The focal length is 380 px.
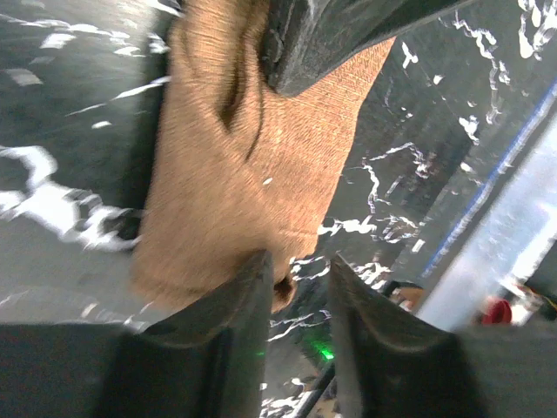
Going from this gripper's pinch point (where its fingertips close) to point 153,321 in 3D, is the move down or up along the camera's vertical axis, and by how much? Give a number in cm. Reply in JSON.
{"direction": "down", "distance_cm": 3.2}

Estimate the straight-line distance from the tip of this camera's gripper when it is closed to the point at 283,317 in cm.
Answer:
10.4

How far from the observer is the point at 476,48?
21.3 centimetres

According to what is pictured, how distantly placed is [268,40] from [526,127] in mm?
309

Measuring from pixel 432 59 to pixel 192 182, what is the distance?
0.148 meters

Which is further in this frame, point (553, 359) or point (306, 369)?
point (306, 369)

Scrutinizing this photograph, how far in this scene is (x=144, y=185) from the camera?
13.6 centimetres

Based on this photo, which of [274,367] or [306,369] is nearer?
[274,367]

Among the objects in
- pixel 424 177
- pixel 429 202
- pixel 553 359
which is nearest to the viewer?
pixel 553 359

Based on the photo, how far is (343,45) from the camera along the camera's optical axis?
0.113 meters

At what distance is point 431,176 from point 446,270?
0.178 meters

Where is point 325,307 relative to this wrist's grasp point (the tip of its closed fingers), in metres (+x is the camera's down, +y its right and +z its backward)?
(0.052, 0.026, -0.118)

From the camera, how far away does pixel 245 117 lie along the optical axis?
122 millimetres

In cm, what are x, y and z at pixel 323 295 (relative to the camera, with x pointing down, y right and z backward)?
(5.9, 3.1, -25.6)

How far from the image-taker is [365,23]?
10.8 cm

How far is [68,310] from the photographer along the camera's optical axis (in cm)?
14.4

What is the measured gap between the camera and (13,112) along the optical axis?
0.337ft

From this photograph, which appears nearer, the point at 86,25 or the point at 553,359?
the point at 553,359

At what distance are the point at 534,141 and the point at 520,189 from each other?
0.074 m

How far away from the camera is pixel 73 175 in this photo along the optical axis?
12.0cm

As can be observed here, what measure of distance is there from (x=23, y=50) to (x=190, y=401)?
9.4 centimetres

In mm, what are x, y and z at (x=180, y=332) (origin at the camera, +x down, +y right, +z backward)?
(23, -18, -71)

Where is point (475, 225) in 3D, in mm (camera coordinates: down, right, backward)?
(18, 205, -377)

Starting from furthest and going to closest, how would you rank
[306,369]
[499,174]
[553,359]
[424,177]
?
1. [499,174]
2. [306,369]
3. [424,177]
4. [553,359]

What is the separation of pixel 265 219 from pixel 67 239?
0.066m

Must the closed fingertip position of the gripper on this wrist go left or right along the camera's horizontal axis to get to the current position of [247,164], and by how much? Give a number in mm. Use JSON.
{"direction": "left", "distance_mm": 18}

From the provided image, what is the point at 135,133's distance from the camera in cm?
12.4
